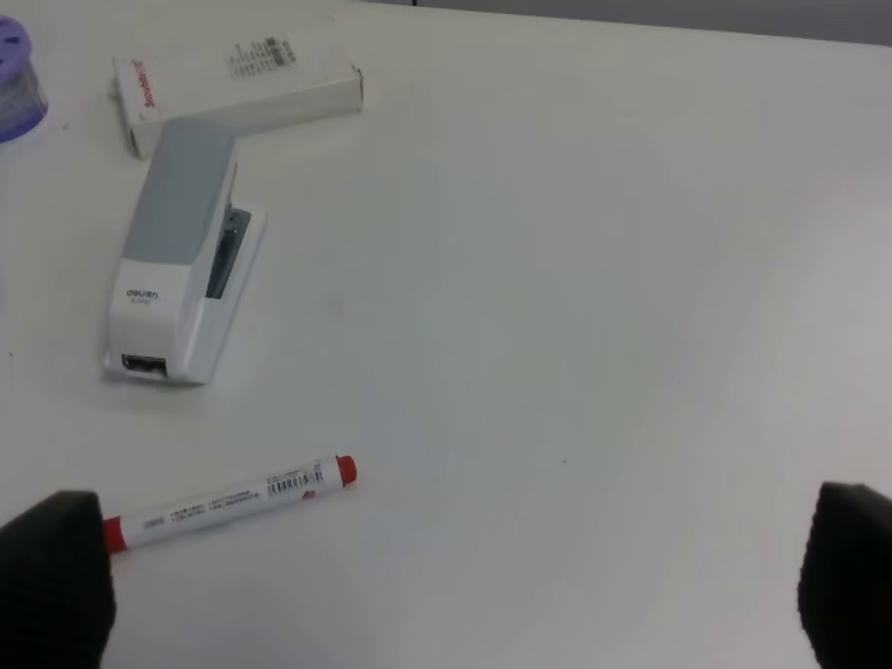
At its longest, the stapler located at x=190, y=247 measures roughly 14 cm.
